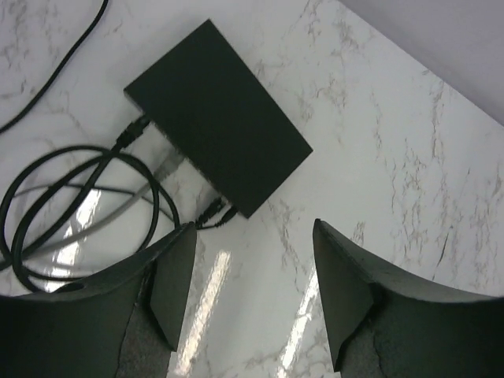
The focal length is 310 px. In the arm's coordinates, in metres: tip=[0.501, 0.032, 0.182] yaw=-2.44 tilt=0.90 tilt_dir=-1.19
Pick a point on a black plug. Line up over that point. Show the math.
Black plug: pixel (211, 209)
Spot straight below the gripper: (194, 204)
Gap right in the picture ≈ 0.014 m
Gap up in the picture ≈ -0.005 m
Picture right, in the arm's axes = (cos(yaw), sin(yaw)) = (cos(-2.44), sin(-2.44)) = (-0.764, -0.645)
Picture up, in the arm's axes = (-sin(yaw), cos(yaw)) = (0.645, -0.764)
Move = gap right × picture right + gap up × picture up = 0.014 × (-0.764, -0.645) + (-0.005) × (0.645, -0.764) = (-0.014, -0.005) m
Target = tip + move = (0.501, 0.032) + (-0.014, -0.005) = (0.487, 0.027) m
Distance to move = √((-0.014)² + (-0.005)²) = 0.015 m
Lined up before the move (within 0.02 m)? 0.015 < 0.02, so yes
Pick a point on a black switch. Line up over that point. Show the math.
Black switch: pixel (216, 114)
Spot straight below the gripper: (194, 204)
Gap right in the picture ≈ 0.017 m
Gap up in the picture ≈ 0.082 m
Picture right, in the arm's axes = (cos(yaw), sin(yaw)) = (cos(-2.44), sin(-2.44)) = (-0.764, -0.645)
Picture up, in the arm's axes = (-sin(yaw), cos(yaw)) = (0.645, -0.764)
Move = gap right × picture right + gap up × picture up = 0.017 × (-0.764, -0.645) + 0.082 × (0.645, -0.764) = (0.040, -0.074) m
Target = tip + move = (0.501, 0.032) + (0.040, -0.074) = (0.541, -0.042) m
Distance to move = √(0.040² + (-0.074)²) = 0.084 m
Lined up before the move (within 0.02 m)? 0.084 ≥ 0.02, so no
